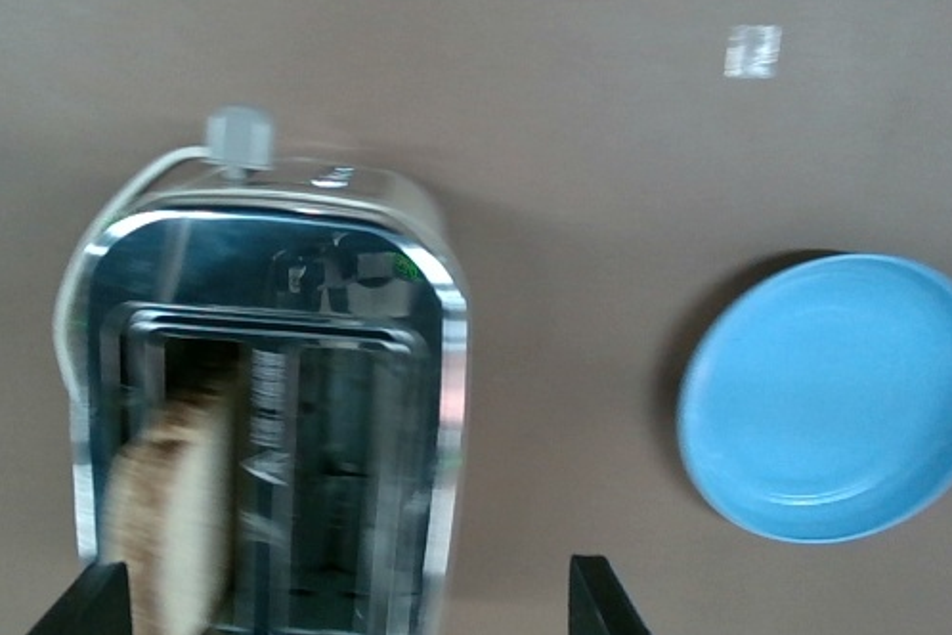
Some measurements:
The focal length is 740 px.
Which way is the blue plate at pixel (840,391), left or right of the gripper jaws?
Right

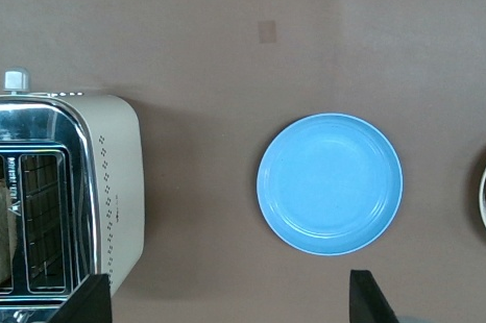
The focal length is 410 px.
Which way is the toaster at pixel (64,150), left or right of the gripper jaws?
Left

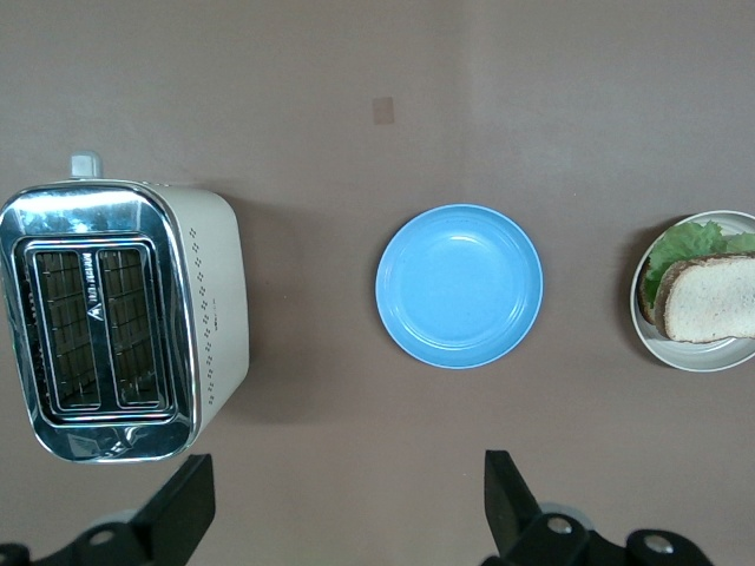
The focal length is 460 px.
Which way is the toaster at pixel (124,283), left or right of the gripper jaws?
Left

